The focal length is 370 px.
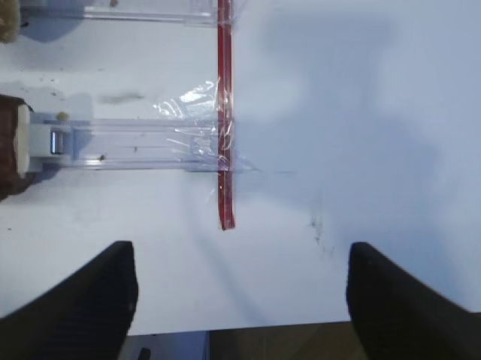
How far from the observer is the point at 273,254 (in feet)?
0.92

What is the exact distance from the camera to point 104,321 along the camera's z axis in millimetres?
95

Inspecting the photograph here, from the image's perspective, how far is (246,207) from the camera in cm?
27.8

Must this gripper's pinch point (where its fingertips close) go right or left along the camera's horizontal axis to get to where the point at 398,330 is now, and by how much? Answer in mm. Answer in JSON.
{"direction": "right", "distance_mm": 36}

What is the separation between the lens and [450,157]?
300 millimetres

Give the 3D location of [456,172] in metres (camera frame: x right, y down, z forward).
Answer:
(0.174, 0.003, 0.301)

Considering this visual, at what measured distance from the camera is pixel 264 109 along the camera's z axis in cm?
28.0

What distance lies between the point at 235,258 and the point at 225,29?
6.80 inches

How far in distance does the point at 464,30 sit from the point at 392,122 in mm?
99

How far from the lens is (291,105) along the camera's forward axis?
28.3 centimetres

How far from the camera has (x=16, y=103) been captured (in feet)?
0.70

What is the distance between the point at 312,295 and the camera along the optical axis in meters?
0.28

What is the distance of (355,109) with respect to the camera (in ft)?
0.95

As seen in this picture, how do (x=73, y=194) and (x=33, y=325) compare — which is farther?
(x=73, y=194)

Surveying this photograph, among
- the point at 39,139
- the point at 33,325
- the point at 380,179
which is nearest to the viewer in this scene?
the point at 33,325

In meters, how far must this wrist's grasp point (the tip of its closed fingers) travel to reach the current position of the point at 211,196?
0.16

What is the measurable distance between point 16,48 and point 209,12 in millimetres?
138

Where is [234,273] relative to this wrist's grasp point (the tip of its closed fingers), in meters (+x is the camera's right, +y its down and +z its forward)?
(-0.006, 0.046, 0.158)

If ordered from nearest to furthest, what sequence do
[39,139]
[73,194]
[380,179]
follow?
1. [39,139]
2. [73,194]
3. [380,179]

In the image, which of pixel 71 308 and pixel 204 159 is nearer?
pixel 71 308

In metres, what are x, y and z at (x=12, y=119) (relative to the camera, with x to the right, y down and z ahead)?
(-0.129, -0.028, 0.208)

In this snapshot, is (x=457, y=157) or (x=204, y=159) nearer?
(x=204, y=159)

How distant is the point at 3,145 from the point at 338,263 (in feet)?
0.79

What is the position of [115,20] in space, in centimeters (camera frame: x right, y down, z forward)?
(-9.1, -10.7, 26.6)

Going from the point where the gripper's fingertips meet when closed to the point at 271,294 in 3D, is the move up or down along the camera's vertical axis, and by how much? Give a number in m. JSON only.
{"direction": "down", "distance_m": 0.063}

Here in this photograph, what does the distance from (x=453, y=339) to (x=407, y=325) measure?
0.01 metres

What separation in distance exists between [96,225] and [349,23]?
0.24 meters
